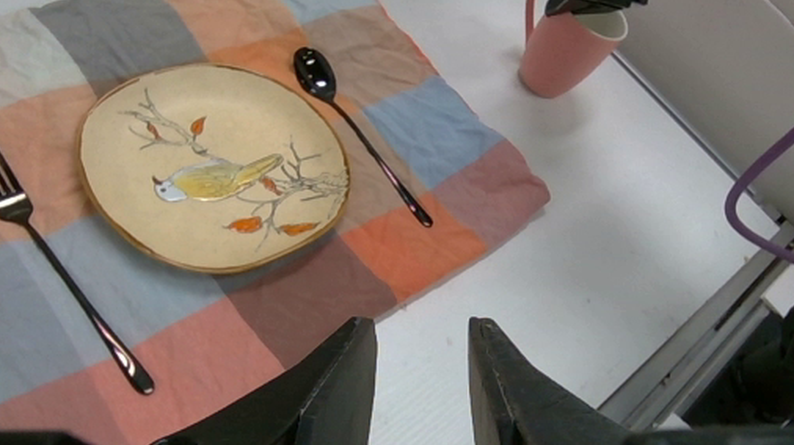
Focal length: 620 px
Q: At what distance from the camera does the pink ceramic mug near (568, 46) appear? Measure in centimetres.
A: 62.8 cm
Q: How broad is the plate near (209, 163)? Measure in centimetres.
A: 19.2 cm
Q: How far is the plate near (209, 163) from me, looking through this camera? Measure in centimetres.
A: 48.2 cm
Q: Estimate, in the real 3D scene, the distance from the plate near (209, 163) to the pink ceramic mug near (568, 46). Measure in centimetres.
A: 37.4 cm
